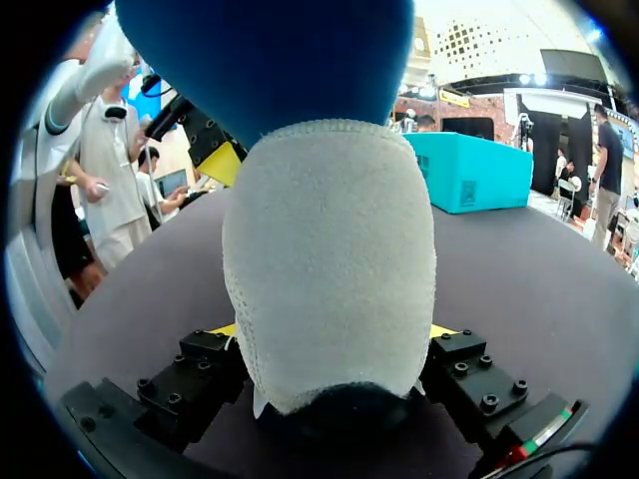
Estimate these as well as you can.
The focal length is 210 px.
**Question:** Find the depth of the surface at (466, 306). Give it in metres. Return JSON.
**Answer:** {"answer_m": 0.142}

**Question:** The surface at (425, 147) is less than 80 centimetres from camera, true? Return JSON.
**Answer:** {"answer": true}

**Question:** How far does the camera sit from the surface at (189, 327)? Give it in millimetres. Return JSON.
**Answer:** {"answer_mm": 139}

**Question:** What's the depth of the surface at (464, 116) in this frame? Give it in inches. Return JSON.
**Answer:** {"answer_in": 167.0}

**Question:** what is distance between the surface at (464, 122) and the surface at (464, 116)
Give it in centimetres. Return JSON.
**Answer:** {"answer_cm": 36.0}

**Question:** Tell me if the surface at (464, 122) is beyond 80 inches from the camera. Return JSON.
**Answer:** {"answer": true}

